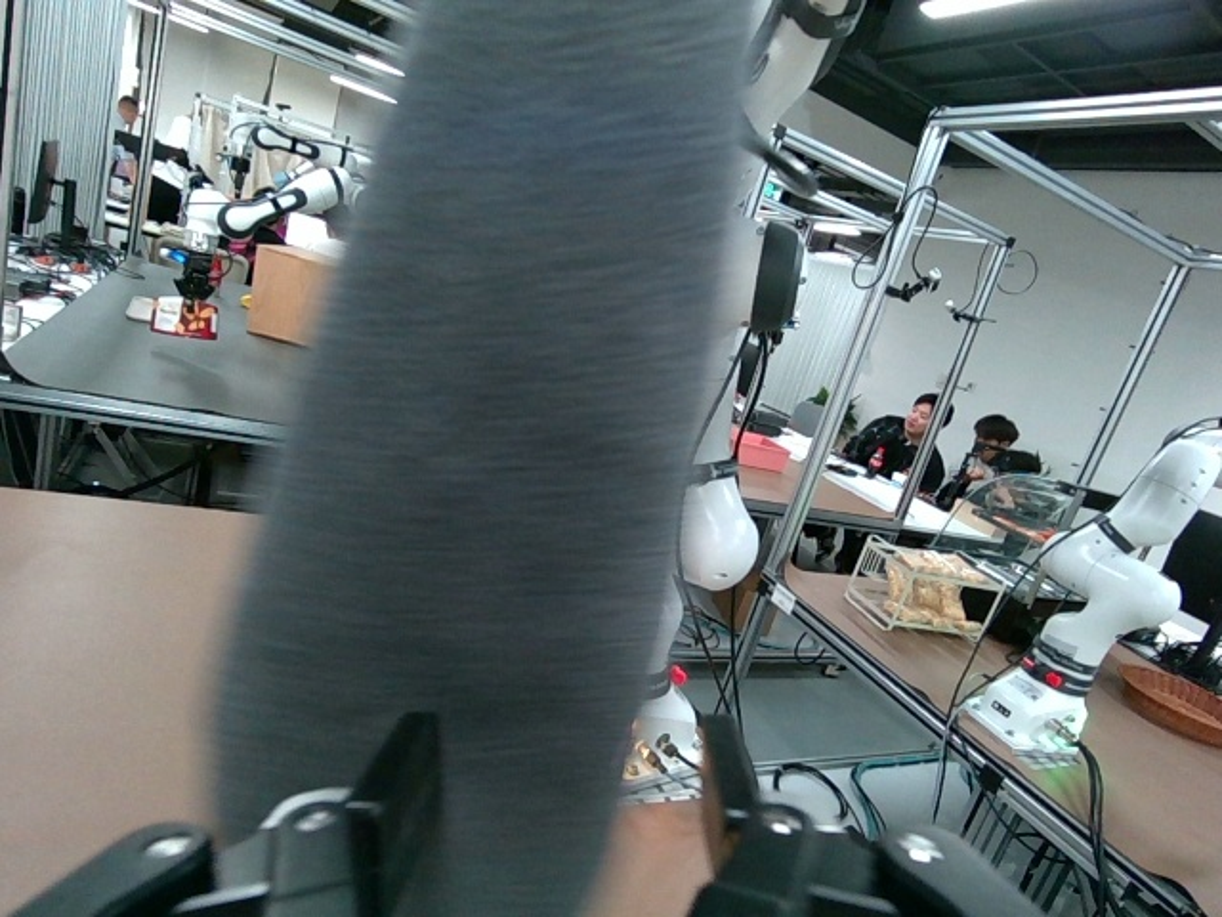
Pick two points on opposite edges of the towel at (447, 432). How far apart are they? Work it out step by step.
Actual span: about 8.0 cm
Opposite edges: (298, 404), (686, 479)
Span in pixels = sqrt((686 - 298)^2 + (479 - 404)^2) = 395 px
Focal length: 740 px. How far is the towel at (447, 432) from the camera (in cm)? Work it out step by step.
Distance from the camera = focal length * actual span / span in pixels = 740 * 8.0 / 395 = 15.0 cm
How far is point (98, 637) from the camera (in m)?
0.918
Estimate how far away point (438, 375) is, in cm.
14.7
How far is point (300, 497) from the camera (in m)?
0.149
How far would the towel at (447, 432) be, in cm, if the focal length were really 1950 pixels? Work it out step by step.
Distance from the camera = focal length * actual span / span in pixels = 1950 * 8.0 / 395 = 39.5 cm
